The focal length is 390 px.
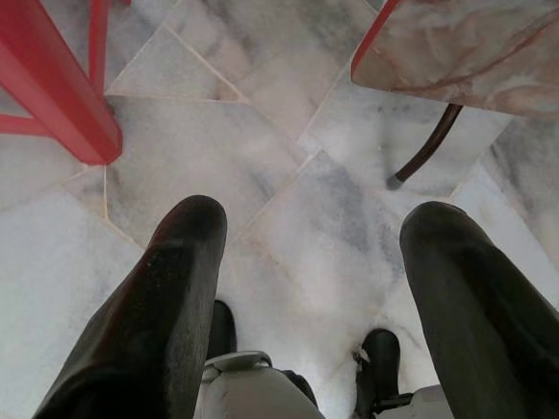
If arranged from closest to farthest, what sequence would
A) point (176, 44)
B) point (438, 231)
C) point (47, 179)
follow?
point (438, 231) < point (47, 179) < point (176, 44)

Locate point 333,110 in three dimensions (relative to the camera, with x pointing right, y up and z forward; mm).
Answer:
(101, 187, 742)

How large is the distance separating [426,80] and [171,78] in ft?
1.439

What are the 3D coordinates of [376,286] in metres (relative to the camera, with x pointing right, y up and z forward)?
(0.173, -0.139, 0.699)

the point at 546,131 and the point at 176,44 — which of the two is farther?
the point at 546,131

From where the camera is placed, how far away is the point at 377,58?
0.427m

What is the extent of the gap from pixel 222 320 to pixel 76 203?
29.9 cm

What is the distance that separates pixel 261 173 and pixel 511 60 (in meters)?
0.409

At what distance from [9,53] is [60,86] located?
81 mm

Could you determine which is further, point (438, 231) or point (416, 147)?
point (416, 147)

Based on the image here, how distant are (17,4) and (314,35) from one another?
527mm

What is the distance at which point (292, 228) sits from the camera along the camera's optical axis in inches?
27.11

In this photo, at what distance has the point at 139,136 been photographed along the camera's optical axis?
0.667 metres

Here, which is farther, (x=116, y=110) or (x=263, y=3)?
(x=263, y=3)

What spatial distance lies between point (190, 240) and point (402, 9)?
1.174 feet

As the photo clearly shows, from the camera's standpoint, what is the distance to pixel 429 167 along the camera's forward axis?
0.760m

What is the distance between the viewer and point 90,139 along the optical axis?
566mm

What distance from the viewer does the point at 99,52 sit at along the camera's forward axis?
0.567 m

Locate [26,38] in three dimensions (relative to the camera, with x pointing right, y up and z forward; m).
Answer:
(-0.244, 0.165, 0.381)

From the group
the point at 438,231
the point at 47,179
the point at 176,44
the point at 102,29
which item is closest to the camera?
the point at 438,231

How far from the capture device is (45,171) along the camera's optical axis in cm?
63.1

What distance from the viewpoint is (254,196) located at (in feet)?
2.251

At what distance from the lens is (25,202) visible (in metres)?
0.619
